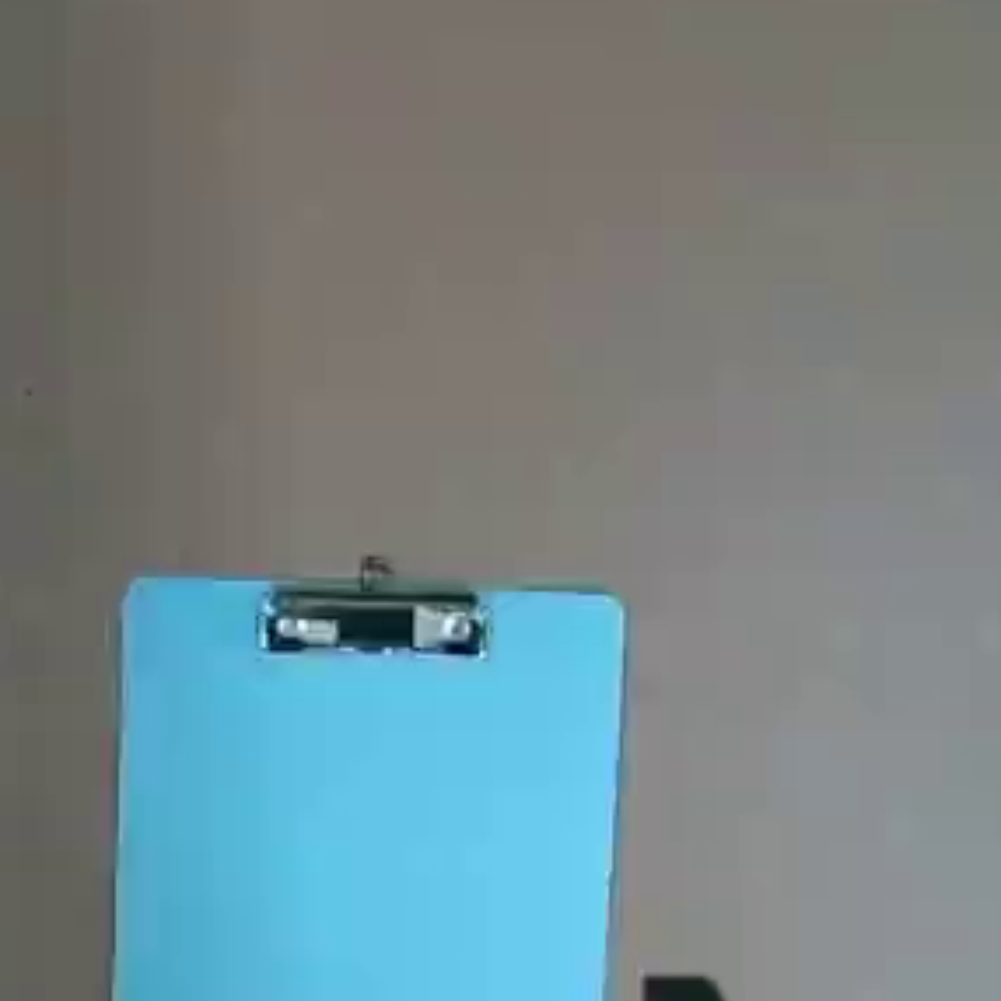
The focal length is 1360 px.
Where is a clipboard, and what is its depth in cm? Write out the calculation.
Pixel: (369, 785)
Opposite edges: (115, 902), (605, 916)
Size in the image = √((605 − 115)² + (916 − 902)²) = 490 px
Actual size ≈ 22.0 cm
Depth = focal length × actual size ÷ size in the image = 1360 × 22.0 ÷ 490 = 61.1 cm
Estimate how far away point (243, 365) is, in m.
0.593
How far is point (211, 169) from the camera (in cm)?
58.7
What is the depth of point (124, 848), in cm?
60.4
